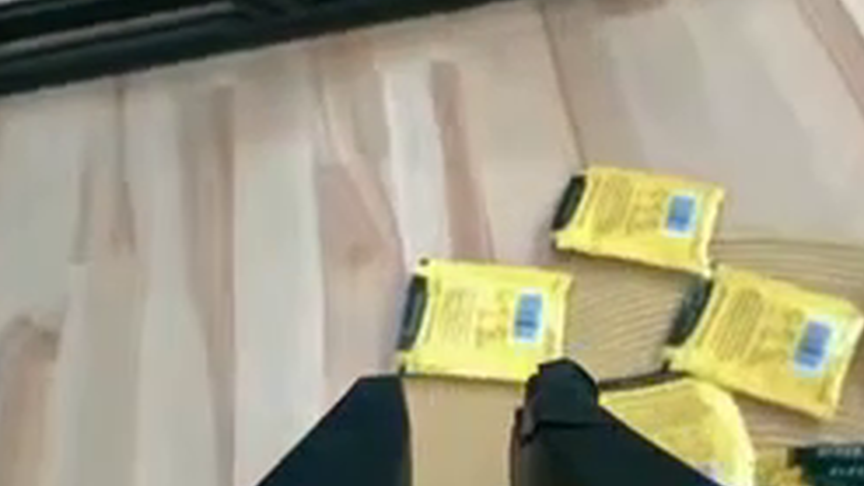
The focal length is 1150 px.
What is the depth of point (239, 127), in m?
0.656
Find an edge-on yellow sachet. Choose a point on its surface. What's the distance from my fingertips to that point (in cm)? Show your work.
Where the fingertips would meet: at (478, 437), depth: about 10.9 cm
Edge-on yellow sachet: at (487, 309), depth: about 53.0 cm
Forward = object depth - fingertip depth = 53.0 - 10.9 = 42.1 cm
Right of the fingertips: about 4.5 cm
Down from the fingertips: about 1.2 cm
Straight-line distance = sqrt(forward^2 + right^2 + down^2) = sqrt(42.1^2 + 4.5^2 + 1.2^2) = 42.4 cm
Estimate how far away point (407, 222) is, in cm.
58.6
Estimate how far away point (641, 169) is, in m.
0.580
